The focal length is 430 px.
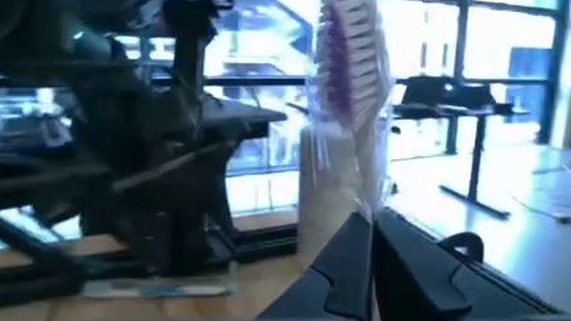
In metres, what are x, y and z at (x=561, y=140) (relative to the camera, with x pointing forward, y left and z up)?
(4.532, -3.165, 0.232)

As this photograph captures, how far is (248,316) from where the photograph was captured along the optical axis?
0.523 m

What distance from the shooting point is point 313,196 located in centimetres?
56.5

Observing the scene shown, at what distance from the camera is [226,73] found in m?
3.473

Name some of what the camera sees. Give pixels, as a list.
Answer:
- wrapped toothbrush [347, 36]

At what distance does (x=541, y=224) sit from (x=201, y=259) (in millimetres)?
2869

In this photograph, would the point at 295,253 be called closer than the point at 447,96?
Yes

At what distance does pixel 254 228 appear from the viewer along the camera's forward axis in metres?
0.733

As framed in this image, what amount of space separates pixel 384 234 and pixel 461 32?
4.489 meters

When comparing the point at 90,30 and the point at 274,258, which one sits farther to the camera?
the point at 274,258

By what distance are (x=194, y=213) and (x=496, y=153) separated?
452.0 centimetres

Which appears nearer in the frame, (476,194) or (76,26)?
(76,26)

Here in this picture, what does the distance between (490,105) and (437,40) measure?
1.470 metres

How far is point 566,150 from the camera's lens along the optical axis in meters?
4.483

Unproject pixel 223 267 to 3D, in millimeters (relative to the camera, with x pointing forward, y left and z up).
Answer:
(633, 88, -155)

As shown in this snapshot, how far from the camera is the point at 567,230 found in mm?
2644

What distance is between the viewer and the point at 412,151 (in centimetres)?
378.4

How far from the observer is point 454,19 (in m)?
3.940
